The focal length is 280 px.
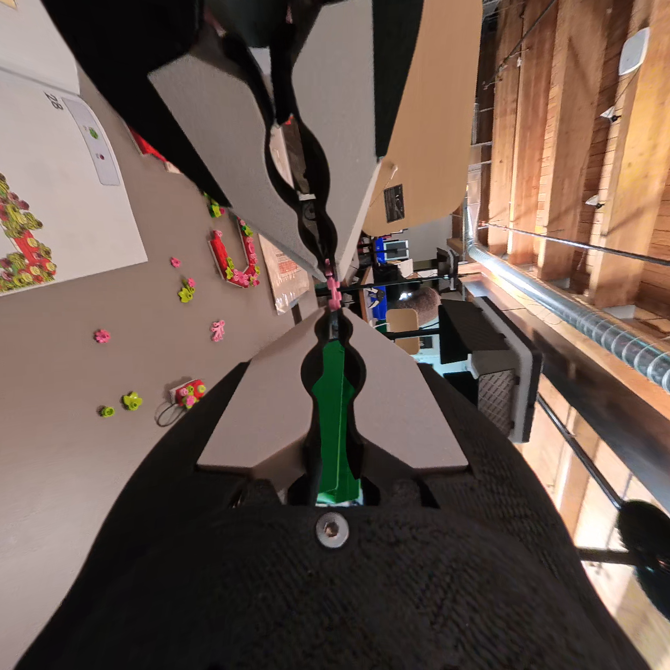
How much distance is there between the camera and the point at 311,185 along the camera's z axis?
0.408 feet

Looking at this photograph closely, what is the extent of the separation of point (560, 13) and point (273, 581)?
6.166 metres

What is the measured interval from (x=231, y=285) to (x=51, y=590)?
31.0 cm

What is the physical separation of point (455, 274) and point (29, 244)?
1.808m

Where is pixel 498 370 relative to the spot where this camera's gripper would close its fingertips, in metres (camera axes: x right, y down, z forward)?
(0.268, 0.072, 0.306)

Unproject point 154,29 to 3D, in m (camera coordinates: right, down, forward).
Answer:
(-0.045, -0.076, 0.070)

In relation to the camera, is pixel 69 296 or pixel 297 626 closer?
pixel 297 626

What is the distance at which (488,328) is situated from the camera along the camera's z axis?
0.535 metres

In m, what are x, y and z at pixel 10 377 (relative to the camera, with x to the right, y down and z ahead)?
(-0.187, 0.024, 0.162)

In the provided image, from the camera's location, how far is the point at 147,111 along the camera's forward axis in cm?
8.1

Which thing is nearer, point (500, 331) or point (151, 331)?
point (151, 331)

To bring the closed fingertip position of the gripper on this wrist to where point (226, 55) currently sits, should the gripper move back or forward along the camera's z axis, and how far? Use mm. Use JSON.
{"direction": "back", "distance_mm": 71}

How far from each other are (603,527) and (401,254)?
4.563 meters

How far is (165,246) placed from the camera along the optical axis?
0.917 feet

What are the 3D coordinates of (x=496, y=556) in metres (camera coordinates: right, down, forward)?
(0.027, 0.037, 0.047)

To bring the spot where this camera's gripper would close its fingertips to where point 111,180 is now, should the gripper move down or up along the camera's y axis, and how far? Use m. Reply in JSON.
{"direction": "up", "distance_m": 0.110}

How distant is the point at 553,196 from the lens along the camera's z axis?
3.770m

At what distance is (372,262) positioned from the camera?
147.71 inches

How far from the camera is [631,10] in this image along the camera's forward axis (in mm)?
2780

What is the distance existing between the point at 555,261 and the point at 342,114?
5.204 metres

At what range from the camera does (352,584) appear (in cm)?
4.4

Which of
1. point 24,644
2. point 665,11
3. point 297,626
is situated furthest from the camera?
point 665,11

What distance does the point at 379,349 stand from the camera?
0.339 ft

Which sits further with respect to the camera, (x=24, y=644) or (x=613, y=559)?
(x=613, y=559)

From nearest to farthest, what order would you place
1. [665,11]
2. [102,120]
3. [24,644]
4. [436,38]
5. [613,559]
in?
[24,644] < [102,120] < [436,38] < [613,559] < [665,11]

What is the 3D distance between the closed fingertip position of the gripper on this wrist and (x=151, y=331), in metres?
0.197
